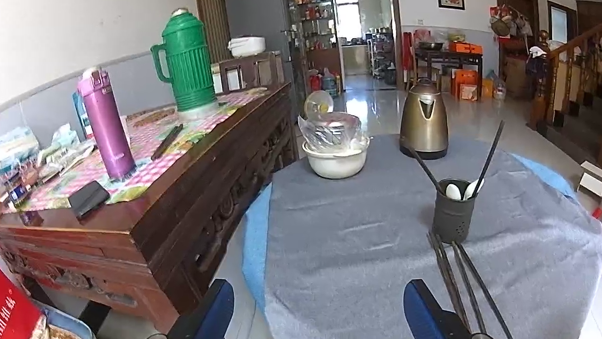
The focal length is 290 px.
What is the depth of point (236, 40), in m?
2.16
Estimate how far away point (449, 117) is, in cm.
304.5
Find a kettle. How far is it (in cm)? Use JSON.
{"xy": [425, 117], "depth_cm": 75.6}
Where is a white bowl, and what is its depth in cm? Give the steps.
Pixel: (331, 166)
Opposite edges: (307, 159), (363, 164)
Apparent size = sqrt((363 - 307)^2 + (164 - 159)^2) = 56 px
Real size ≈ 14.9 cm
Depth = focal length * real size / apparent size = 290 * 14.9 / 56 = 77.2 cm
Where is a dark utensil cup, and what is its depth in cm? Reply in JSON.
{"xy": [451, 221], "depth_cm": 48.3}
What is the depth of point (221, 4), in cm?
242.4
